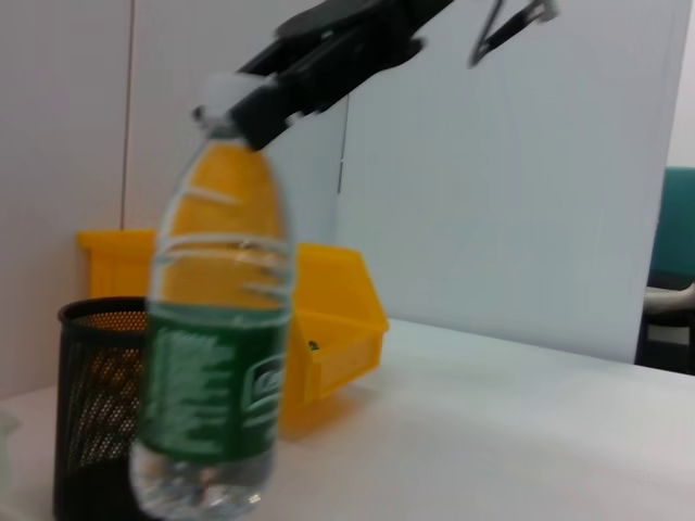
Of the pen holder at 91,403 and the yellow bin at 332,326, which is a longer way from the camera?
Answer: It would be the yellow bin.
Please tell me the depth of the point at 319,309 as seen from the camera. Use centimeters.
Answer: Estimated at 58.3 centimeters.
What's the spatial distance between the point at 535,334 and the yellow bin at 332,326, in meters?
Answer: Around 0.365 meters.
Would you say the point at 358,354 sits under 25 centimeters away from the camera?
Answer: no
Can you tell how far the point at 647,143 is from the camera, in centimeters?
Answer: Estimated at 76.1 centimeters.
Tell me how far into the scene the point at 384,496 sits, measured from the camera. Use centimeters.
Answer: Somewhere near 39.5 centimeters.
